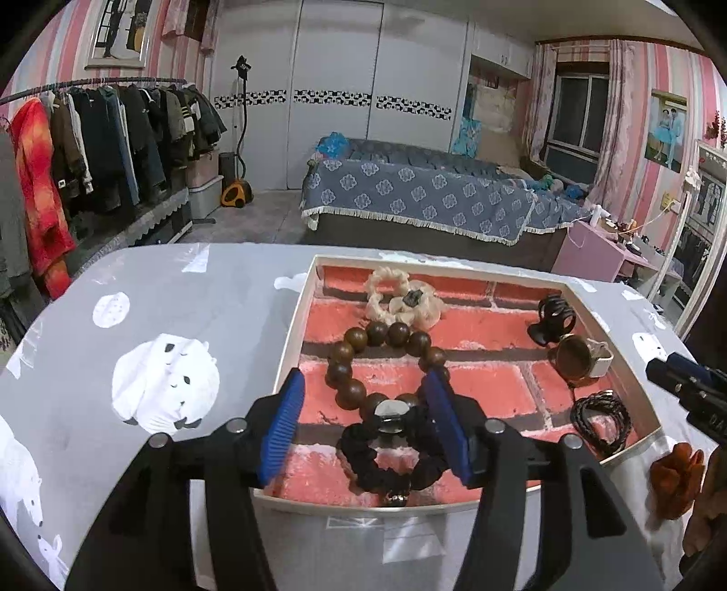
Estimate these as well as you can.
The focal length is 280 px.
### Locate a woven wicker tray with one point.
I'd need a view that shows the woven wicker tray, and this one doesn't.

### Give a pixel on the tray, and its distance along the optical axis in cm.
(291, 346), 19.8 cm

